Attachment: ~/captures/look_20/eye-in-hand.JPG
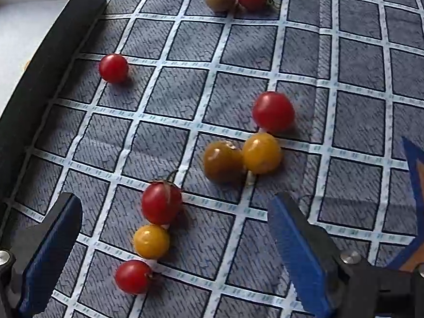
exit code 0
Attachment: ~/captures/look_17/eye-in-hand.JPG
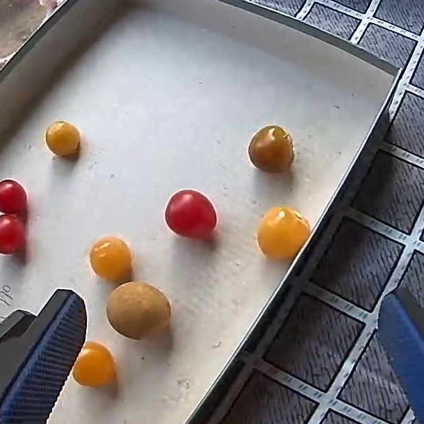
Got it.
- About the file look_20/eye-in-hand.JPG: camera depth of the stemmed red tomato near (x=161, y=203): 149 millimeters.
